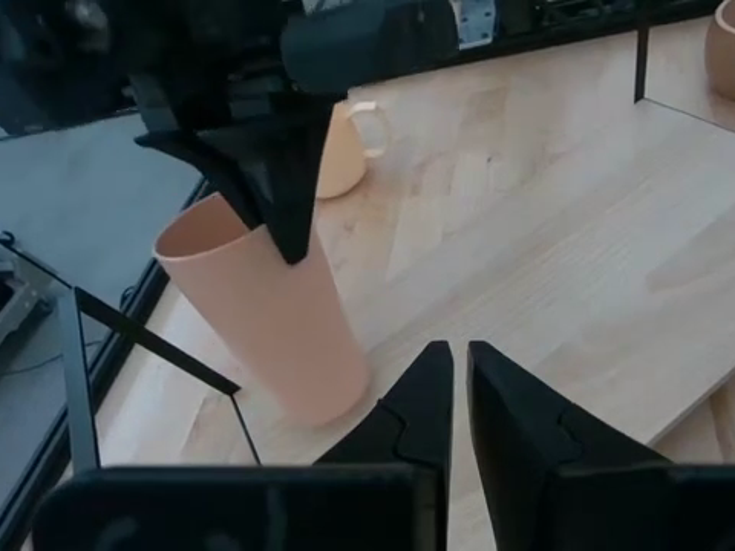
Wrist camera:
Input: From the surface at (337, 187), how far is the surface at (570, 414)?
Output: about 46.7 centimeters
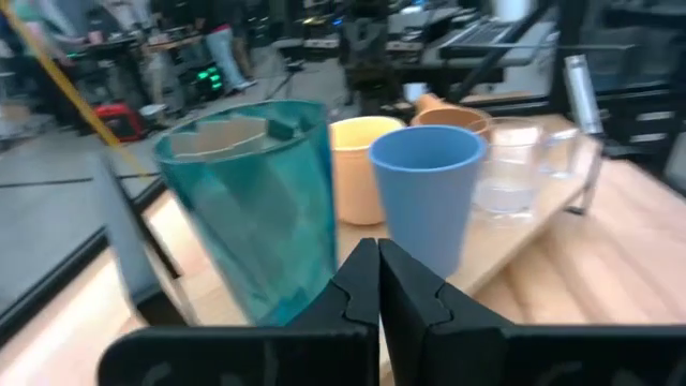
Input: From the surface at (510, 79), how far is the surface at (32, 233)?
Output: about 292.6 centimeters
